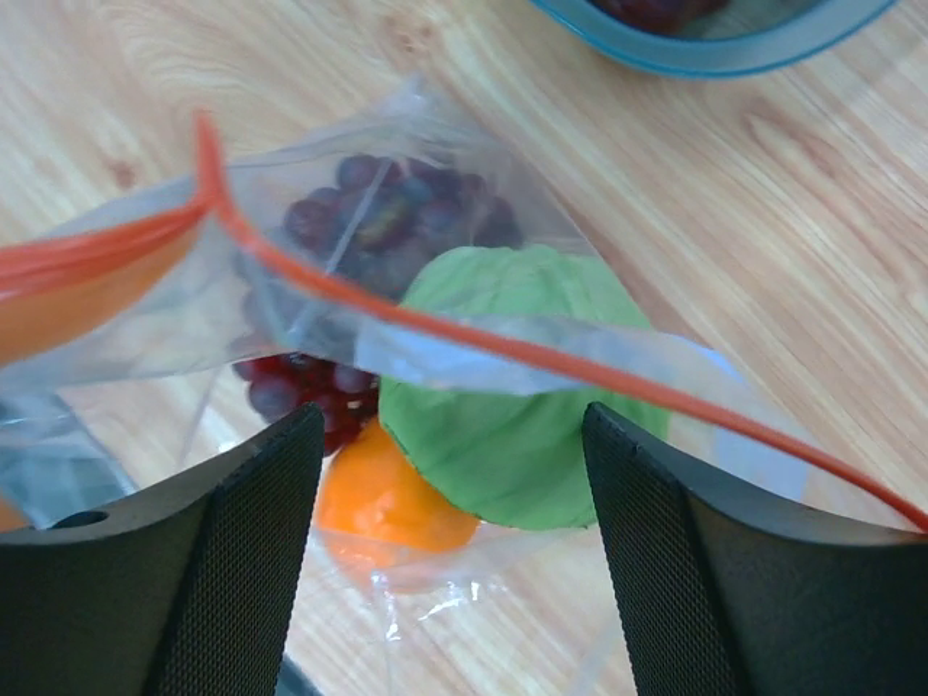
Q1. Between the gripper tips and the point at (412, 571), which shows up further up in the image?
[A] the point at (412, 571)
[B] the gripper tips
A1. [B] the gripper tips

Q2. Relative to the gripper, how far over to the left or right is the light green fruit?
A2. Right 1.4 cm.

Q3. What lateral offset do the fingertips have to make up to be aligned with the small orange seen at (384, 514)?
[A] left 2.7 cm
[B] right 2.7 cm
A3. [A] left 2.7 cm

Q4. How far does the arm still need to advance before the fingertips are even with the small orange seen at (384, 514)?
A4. 1.1 cm.

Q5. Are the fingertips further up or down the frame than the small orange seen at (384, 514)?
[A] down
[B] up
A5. [B] up

